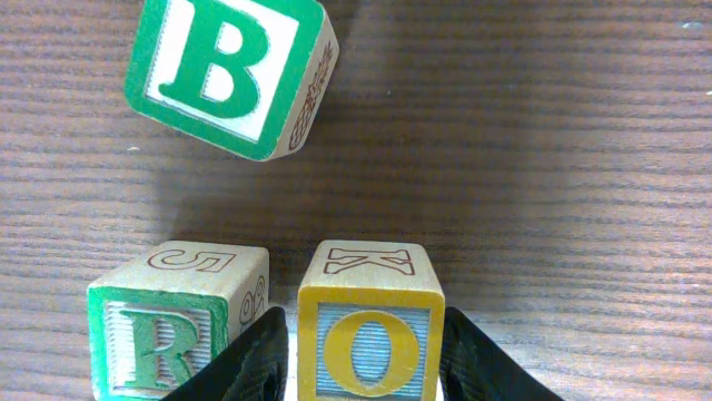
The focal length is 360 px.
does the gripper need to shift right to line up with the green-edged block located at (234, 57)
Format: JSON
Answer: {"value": false}
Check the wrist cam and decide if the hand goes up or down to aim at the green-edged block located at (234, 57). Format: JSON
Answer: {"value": "up"}
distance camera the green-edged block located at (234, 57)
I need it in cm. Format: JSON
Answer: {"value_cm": 6.4}
